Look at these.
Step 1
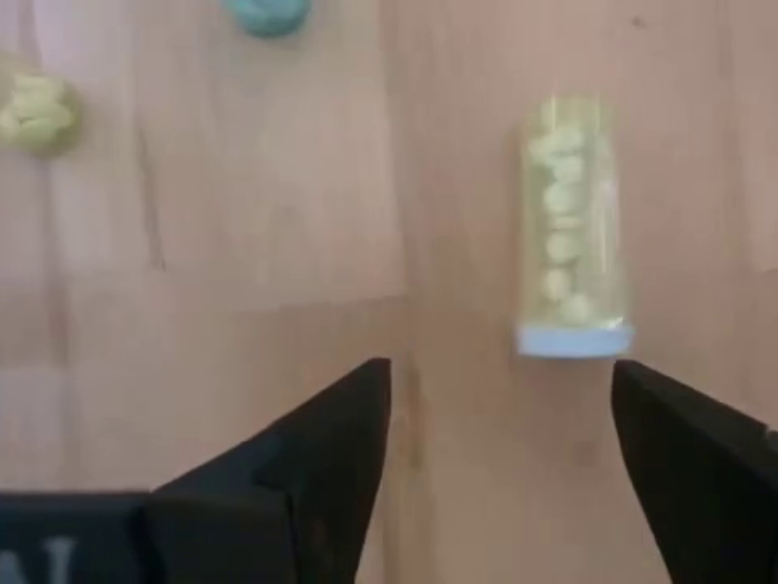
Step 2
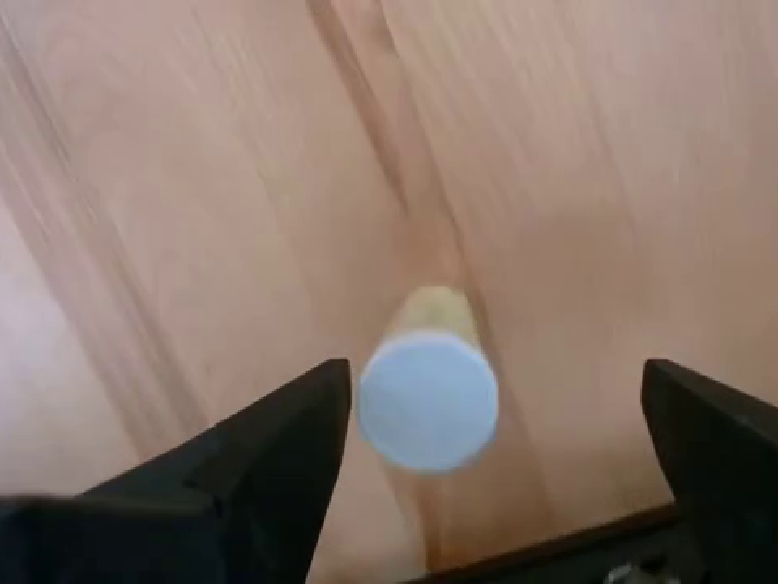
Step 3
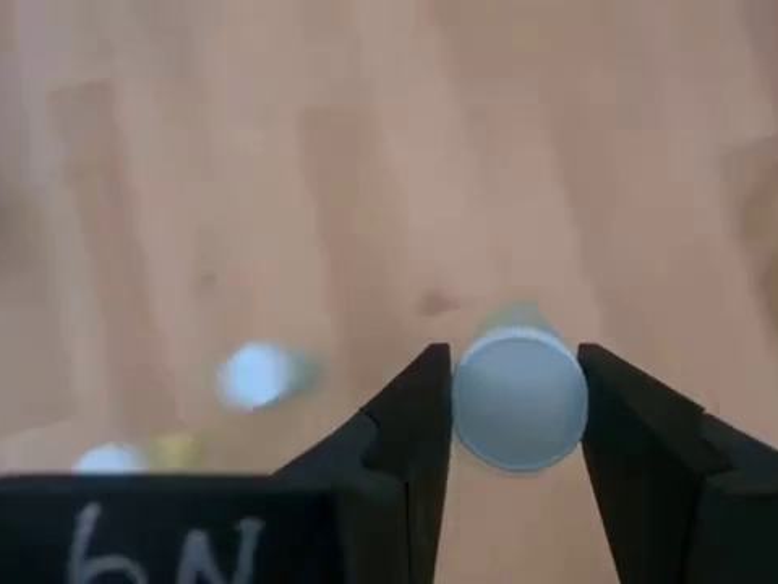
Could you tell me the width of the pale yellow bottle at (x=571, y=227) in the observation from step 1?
0.026 metres
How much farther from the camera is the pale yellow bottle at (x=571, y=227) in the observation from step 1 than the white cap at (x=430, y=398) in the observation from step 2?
0.049 metres
